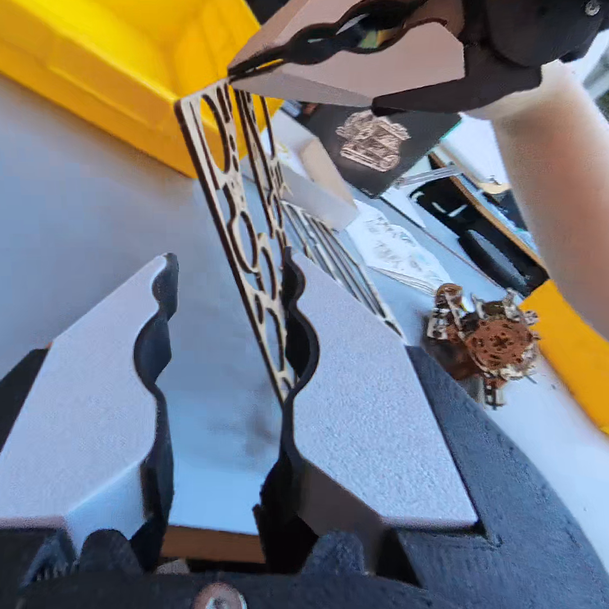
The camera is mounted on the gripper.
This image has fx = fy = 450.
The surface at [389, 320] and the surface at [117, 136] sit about 0.29 m from each other.
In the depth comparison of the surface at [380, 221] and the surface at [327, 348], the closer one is the surface at [327, 348].
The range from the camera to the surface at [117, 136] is 0.30 m.
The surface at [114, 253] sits 0.23 m from the camera.
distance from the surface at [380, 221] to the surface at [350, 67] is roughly 0.45 m
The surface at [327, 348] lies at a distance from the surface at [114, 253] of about 0.17 m.
